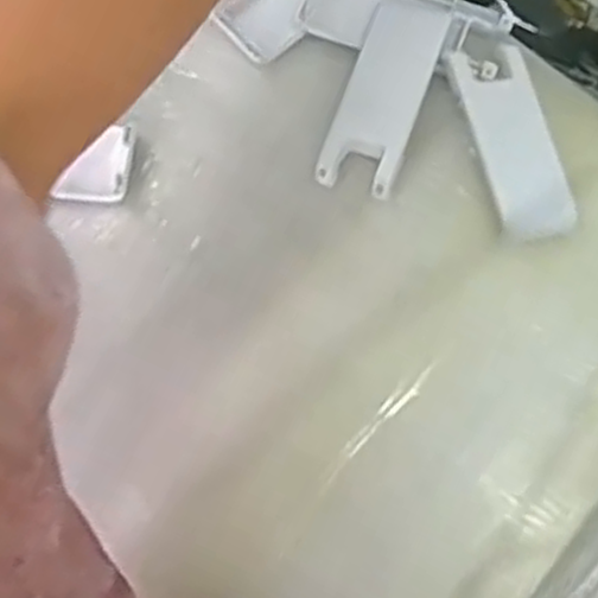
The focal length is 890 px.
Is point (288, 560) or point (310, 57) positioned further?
point (310, 57)

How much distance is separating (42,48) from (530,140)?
21.9 centimetres

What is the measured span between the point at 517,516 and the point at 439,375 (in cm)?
7.0

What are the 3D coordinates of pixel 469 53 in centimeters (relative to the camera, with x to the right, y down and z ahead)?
(8.5, -12.2, 42.7)

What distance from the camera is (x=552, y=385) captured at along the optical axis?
1.291 ft

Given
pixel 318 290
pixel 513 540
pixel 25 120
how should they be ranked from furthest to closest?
1. pixel 318 290
2. pixel 513 540
3. pixel 25 120

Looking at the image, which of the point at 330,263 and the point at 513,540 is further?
the point at 330,263

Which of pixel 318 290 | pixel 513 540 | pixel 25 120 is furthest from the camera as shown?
pixel 318 290

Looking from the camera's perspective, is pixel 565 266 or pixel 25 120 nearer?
pixel 25 120

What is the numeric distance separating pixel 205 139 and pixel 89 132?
11.3 centimetres

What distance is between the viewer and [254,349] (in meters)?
0.419

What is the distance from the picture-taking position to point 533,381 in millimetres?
395

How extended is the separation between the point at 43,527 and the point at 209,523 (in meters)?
0.146

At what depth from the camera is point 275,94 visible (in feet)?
1.483

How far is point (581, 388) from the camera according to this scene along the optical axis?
39.2 centimetres

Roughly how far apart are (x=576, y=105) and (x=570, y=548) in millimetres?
210

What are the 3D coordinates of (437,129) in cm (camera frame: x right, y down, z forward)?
(6.7, -8.2, 42.2)

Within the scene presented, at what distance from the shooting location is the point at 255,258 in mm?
433

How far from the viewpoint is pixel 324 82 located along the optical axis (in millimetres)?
450

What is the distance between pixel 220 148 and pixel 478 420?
184 millimetres

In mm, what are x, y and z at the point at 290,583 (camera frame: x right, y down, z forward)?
(-1, 116, 385)

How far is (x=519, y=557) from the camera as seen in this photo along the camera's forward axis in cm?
38.4

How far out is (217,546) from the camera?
39.0cm
